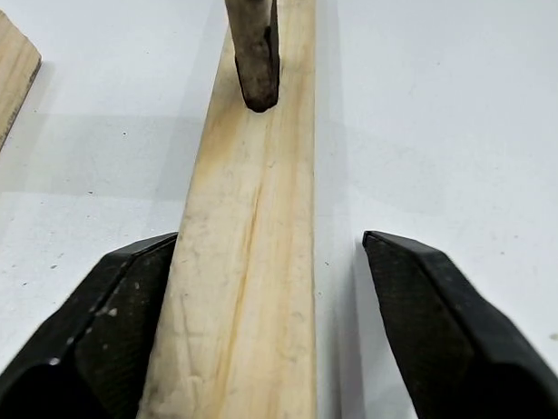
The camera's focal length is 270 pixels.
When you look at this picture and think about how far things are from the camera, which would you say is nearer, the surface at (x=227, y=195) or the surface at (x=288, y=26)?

surface at (x=227, y=195)

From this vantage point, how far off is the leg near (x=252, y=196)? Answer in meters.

0.084

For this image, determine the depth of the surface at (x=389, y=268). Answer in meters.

0.081

